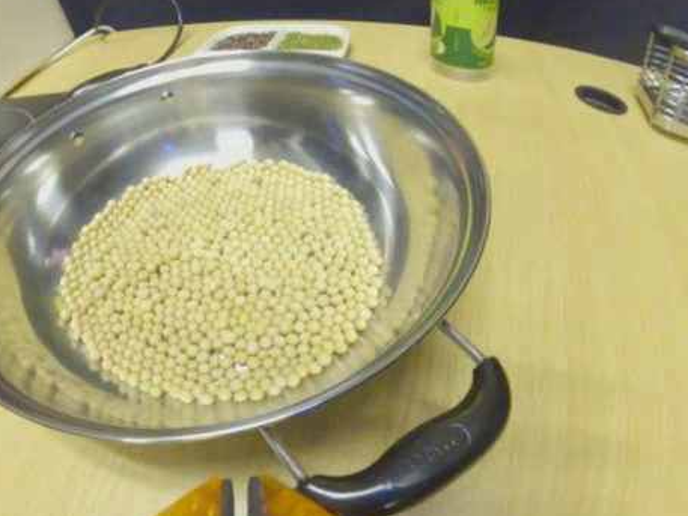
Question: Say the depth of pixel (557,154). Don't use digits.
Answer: Thirty-five centimetres.

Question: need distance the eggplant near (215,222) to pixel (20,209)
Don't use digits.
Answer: No eggplant in view.

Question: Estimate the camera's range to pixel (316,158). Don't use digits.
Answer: Twenty-nine centimetres.

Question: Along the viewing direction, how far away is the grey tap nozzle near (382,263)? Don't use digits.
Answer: Grey tap nozzle not found.

